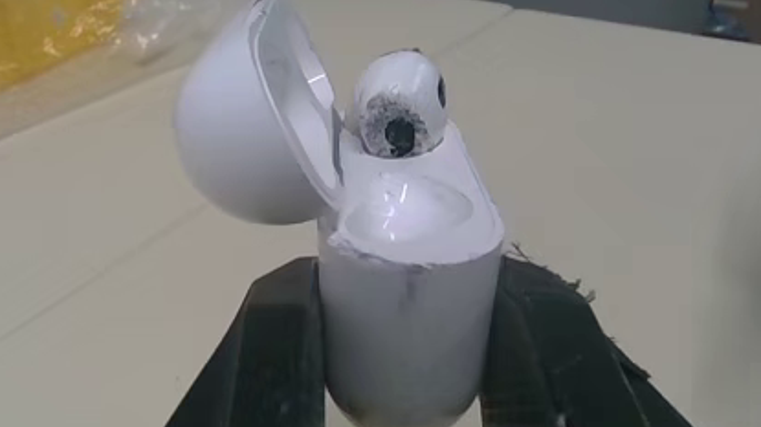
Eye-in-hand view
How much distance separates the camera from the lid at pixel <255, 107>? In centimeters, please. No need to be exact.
Depth: 7 cm.
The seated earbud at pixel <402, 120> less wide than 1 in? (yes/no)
yes
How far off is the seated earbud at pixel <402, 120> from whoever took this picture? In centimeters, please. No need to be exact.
It's roughly 8 cm from the lens.
